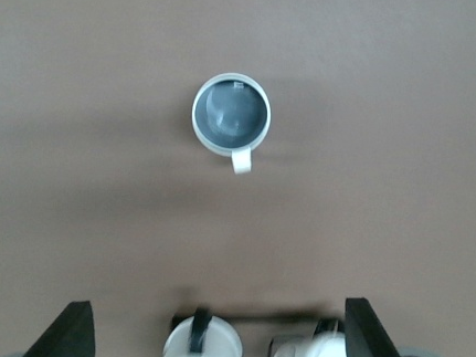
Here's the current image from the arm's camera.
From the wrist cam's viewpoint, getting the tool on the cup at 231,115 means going up.
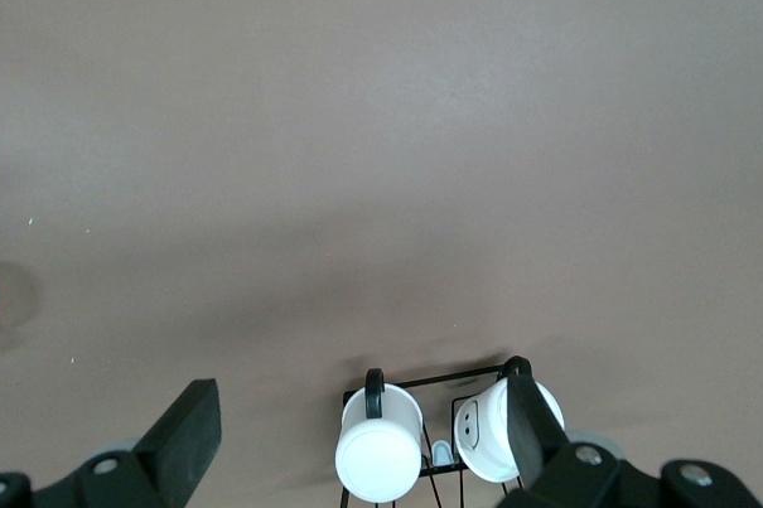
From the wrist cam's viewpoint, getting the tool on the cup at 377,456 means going down.
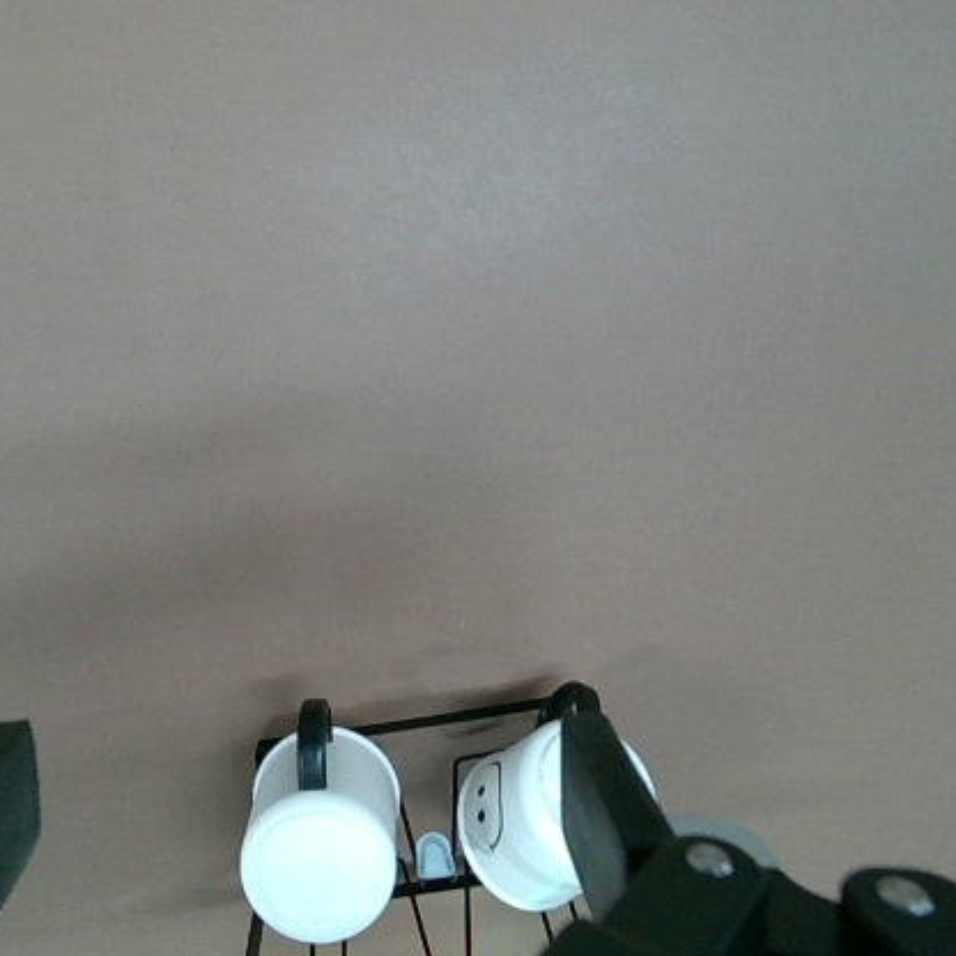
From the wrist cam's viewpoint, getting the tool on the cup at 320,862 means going down.
